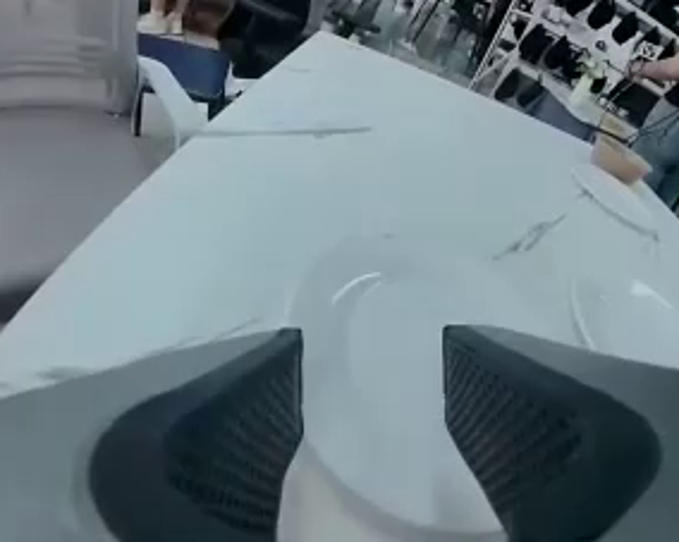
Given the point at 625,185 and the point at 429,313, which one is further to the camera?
the point at 625,185

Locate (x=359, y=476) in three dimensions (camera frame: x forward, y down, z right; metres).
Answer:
(0.135, 0.077, 0.006)

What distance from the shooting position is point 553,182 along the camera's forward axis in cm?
39.7

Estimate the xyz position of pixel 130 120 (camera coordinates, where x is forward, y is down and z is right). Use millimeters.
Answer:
(694, -304, -472)

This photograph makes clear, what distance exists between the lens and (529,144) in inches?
18.65

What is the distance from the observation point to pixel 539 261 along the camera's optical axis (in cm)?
26.8

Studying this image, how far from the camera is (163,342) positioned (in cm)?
14.4

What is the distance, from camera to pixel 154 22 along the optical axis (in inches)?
76.31

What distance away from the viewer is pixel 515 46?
2063mm

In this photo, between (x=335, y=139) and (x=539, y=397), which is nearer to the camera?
(x=539, y=397)

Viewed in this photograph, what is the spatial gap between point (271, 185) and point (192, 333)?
0.365ft

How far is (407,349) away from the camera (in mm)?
179

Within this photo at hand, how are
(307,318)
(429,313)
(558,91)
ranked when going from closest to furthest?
(307,318)
(429,313)
(558,91)

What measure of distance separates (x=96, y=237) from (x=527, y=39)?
8.896 ft

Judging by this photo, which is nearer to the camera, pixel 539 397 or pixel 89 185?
pixel 539 397

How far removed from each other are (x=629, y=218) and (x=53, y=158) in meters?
0.94

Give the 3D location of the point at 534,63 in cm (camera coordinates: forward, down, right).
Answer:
(204.0, -140.4, 140.2)

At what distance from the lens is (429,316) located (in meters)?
0.20

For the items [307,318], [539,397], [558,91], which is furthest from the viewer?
[558,91]

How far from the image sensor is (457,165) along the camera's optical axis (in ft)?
1.10

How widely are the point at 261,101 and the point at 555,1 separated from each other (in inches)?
103.58

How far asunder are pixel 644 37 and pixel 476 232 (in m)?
2.97

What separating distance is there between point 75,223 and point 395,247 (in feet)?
1.76
